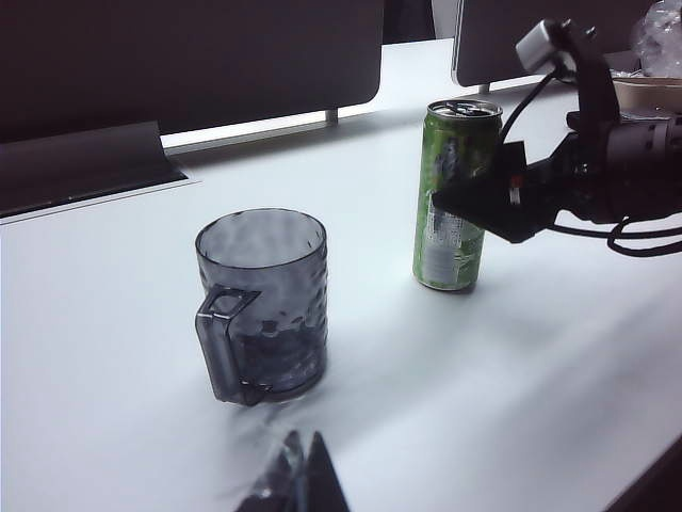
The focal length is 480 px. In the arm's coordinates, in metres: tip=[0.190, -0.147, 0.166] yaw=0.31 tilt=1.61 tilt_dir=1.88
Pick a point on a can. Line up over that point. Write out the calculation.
Can: at (449, 254)
Spot straight below the gripper: below the picture
Error right in the picture ~ 0.080 m
Error up in the picture ~ 0.275 m
Picture right, in the arm's axes = (cos(yaw), sin(yaw)) = (cos(0.31), sin(0.31)) = (0.952, 0.305)
Picture up, in the arm's axes = (-sin(yaw), cos(yaw)) = (-0.305, 0.952)
Move = error right * picture right + error up * picture up = 0.080 * (0.952, 0.305) + 0.275 * (-0.305, 0.952) = (-0.008, 0.286) m
Goal = tip + move = (0.190, -0.147) + (-0.008, 0.286) = (0.182, 0.139) m
Distance to move = sqrt((-0.008)**2 + 0.286**2) = 0.286 m
Lined up before the move (within 0.02 m)? 0.286 >= 0.02, so no
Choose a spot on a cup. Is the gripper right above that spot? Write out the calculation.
Cup: at (261, 305)
Spot straight below the gripper: below the picture
Error right in the picture ~ -0.043 m
Error up in the picture ~ 0.149 m
Picture right, in the arm's axes = (cos(yaw), sin(yaw)) = (cos(0.31), sin(0.31)) = (0.952, 0.305)
Picture up, in the arm's axes = (-sin(yaw), cos(yaw)) = (-0.305, 0.952)
Move = error right * picture right + error up * picture up = -0.043 * (0.952, 0.305) + 0.149 * (-0.305, 0.952) = (-0.086, 0.129) m
Goal = tip + move = (0.190, -0.147) + (-0.086, 0.129) = (0.104, -0.018) m
Distance to move = sqrt((-0.086)**2 + 0.129**2) = 0.155 m
Lined up (within 0.02 m)? 0.155 >= 0.02, so no
